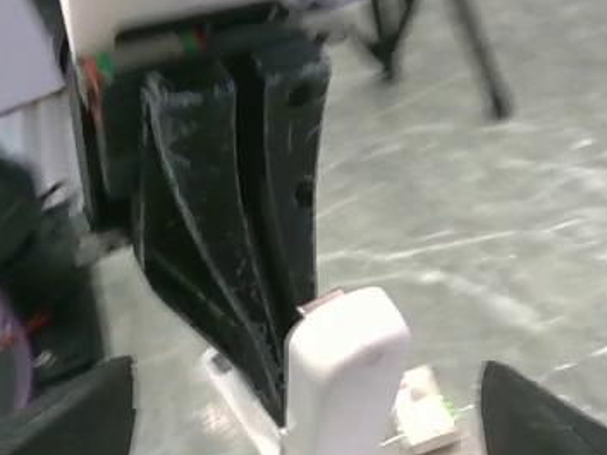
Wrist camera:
the depth at the surface at x=578, y=306? A rough figure will do. Write numbers in words.
forty-eight centimetres

How far is the surface at x=570, y=375 from me, looking through this camera? A rough figure will do. Write numbers in words.
forty-four centimetres

Which one is farther, camera-wise: the surface at x=576, y=109 or the surface at x=122, y=394?
the surface at x=576, y=109

Does the surface at x=121, y=335 appear closer to the camera than the surface at x=79, y=67 in this picture?
no

